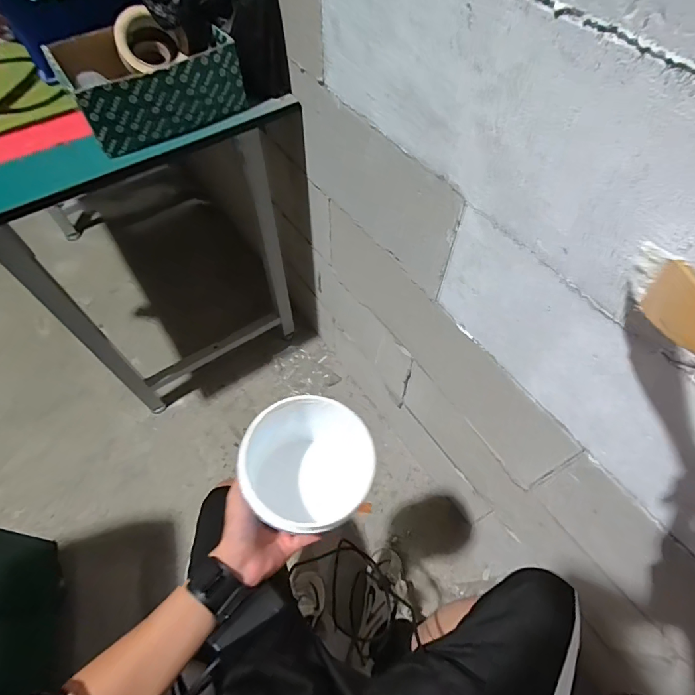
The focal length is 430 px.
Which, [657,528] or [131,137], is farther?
[131,137]

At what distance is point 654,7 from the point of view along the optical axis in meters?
0.282

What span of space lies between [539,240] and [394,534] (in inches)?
32.01

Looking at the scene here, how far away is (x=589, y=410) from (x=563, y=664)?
0.303 metres

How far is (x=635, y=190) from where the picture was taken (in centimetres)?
34.8

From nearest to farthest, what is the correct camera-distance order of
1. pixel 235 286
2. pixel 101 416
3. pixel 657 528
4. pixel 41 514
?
1. pixel 657 528
2. pixel 41 514
3. pixel 101 416
4. pixel 235 286

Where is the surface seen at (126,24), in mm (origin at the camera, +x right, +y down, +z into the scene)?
(-319, -467, 616)

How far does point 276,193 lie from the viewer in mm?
978

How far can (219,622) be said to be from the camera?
1.308ft

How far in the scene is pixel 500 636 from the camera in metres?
0.528

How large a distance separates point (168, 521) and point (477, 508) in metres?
0.732

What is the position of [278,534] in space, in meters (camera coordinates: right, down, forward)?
(-0.077, 0.211, 0.480)

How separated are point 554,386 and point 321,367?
28.43 inches

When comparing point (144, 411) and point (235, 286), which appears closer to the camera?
point (144, 411)

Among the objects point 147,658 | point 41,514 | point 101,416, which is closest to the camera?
point 147,658

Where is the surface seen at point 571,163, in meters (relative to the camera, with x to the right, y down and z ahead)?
(0.200, -0.164, 0.381)

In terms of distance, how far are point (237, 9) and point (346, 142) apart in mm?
225

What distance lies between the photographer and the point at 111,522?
1.017m

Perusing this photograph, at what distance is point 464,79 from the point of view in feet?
1.412

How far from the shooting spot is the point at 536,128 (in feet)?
1.291

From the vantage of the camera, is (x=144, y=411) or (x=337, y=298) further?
(x=144, y=411)

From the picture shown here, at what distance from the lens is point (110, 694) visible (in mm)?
345

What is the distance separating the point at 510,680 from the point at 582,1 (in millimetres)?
652
